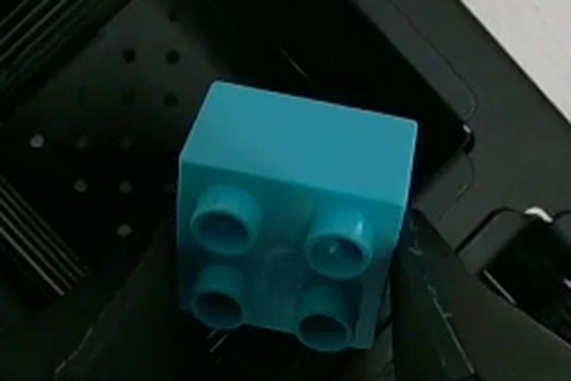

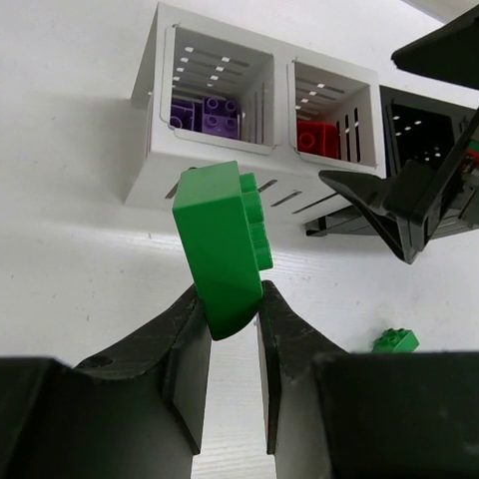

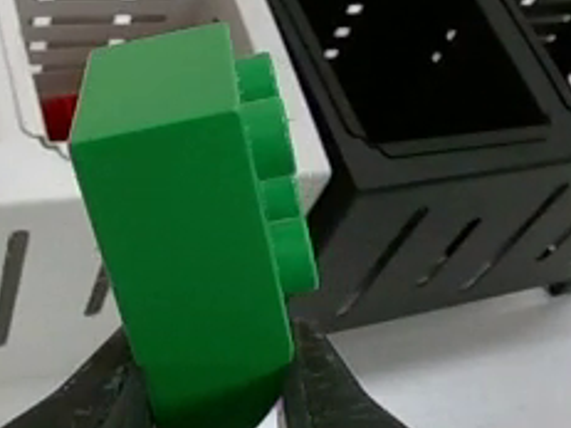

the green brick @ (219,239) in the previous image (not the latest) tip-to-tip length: 5.1cm.
